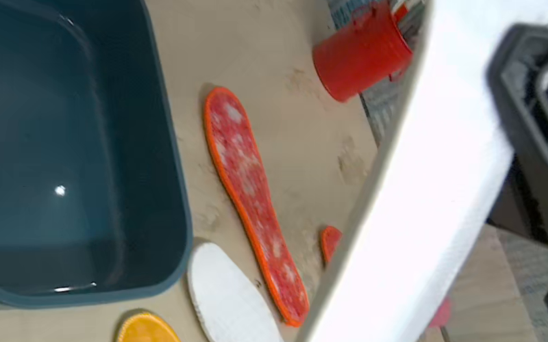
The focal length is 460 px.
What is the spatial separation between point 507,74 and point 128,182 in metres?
0.268

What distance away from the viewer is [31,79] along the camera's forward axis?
314mm

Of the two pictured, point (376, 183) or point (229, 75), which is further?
point (229, 75)

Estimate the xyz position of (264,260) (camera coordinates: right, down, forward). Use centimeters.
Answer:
(-1.2, 8.1, 44.6)

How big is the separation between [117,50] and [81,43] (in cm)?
3.2

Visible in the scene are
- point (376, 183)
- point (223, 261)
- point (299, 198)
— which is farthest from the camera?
point (299, 198)

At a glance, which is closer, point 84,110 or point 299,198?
point 84,110

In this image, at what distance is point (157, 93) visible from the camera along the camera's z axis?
34.2 centimetres

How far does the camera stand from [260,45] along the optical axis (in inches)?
24.09

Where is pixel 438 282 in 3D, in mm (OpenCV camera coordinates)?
(51, 34, 159)

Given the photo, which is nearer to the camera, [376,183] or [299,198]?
[376,183]

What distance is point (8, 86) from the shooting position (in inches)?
11.71

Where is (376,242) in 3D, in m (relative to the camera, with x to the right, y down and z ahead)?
(0.025, 0.018, 0.125)

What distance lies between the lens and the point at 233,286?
1.326 ft

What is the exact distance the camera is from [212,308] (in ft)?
1.227

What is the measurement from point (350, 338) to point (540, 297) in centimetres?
67.1

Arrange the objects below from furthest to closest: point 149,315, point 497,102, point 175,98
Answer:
point 175,98 → point 149,315 → point 497,102

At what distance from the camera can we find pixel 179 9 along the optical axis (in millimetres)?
500

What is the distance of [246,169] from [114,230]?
0.586ft

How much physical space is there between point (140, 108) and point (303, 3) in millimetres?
481

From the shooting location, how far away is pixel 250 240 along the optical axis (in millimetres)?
453

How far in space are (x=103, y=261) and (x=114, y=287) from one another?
20mm

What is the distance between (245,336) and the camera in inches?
15.54
